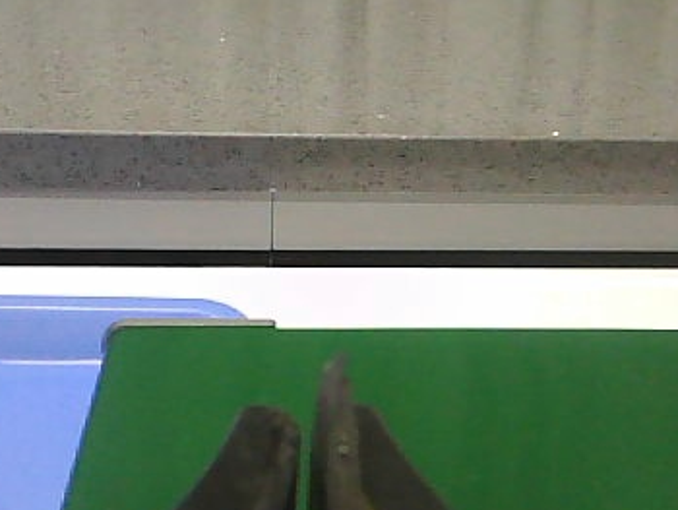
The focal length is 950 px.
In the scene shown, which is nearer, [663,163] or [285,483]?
[285,483]

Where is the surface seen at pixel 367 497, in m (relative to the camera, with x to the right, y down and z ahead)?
(0.003, 0.023, 0.091)

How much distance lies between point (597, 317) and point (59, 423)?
1.065 ft

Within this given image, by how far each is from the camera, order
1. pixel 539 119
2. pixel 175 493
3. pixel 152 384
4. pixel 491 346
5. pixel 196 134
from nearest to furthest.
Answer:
pixel 175 493, pixel 152 384, pixel 491 346, pixel 196 134, pixel 539 119

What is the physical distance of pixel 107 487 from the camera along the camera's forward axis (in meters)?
0.35

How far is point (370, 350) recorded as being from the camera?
1.421ft

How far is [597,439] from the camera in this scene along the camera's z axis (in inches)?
15.09

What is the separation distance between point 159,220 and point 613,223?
29.6 centimetres

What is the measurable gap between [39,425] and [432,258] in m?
0.28

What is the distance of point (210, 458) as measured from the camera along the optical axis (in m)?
0.37

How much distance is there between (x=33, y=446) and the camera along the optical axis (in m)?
0.46

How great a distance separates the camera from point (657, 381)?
41.7 cm

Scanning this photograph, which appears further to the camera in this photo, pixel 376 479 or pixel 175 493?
pixel 175 493

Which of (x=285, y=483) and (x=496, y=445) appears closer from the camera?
(x=285, y=483)

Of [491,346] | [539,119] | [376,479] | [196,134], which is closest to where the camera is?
[376,479]

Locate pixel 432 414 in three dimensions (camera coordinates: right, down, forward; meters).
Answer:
(0.039, 0.066, 0.395)

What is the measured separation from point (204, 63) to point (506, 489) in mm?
442

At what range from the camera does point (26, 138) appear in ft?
1.89

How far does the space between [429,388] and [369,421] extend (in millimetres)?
304

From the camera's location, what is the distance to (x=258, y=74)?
68.2 cm

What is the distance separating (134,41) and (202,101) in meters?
0.14

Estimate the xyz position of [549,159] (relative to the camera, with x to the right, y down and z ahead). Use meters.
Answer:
(0.131, -0.059, 0.598)

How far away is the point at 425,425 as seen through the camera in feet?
1.28
